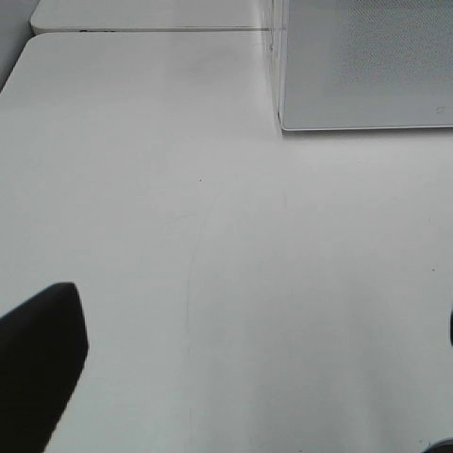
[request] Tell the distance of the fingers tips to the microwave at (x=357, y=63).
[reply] about 40.9 cm
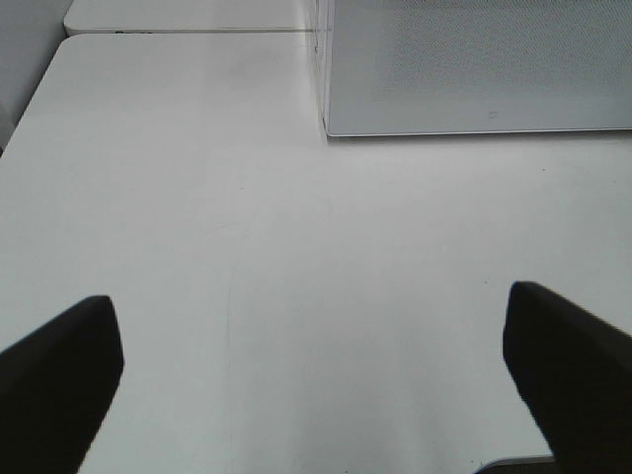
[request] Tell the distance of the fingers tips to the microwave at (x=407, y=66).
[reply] about 41.0 cm
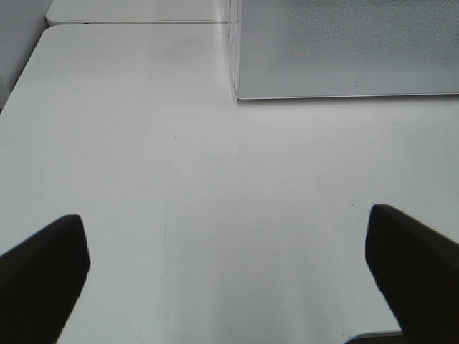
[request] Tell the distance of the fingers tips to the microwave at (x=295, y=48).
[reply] about 41.0 cm
